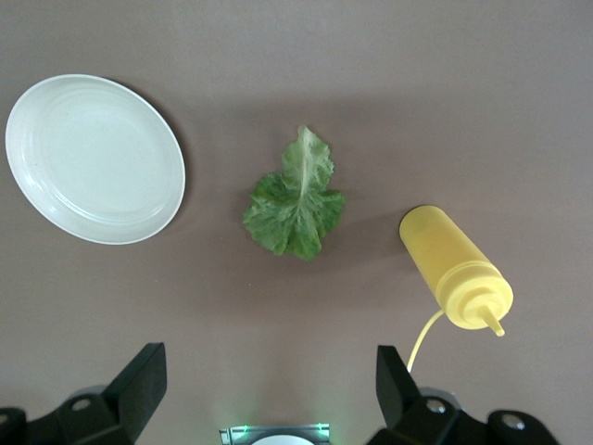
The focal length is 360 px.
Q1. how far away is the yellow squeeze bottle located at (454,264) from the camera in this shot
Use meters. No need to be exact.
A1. 0.34 meters.

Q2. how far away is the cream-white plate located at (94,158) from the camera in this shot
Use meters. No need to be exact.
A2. 0.42 meters.

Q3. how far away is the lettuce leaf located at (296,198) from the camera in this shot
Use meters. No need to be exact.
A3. 0.44 meters.

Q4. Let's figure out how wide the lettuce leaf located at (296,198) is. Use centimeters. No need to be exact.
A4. 11 centimeters.

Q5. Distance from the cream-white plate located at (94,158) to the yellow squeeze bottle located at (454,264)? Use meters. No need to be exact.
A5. 0.42 meters.

